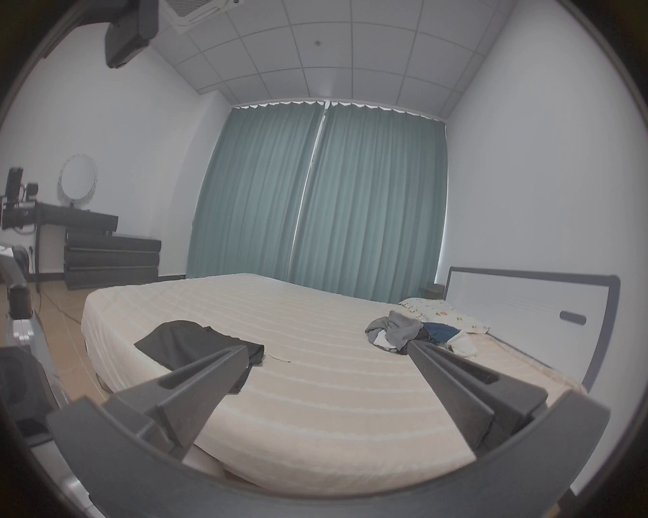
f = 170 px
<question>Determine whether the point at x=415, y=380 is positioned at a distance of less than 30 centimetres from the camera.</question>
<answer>nope</answer>
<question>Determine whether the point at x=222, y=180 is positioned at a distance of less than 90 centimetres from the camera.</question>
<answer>nope</answer>
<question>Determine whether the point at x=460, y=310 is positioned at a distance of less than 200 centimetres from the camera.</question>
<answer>yep</answer>
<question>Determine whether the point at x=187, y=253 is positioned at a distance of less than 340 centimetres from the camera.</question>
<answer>yep</answer>
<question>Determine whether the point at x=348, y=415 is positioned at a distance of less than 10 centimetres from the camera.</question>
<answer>nope</answer>
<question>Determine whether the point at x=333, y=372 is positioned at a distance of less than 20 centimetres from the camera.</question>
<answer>nope</answer>
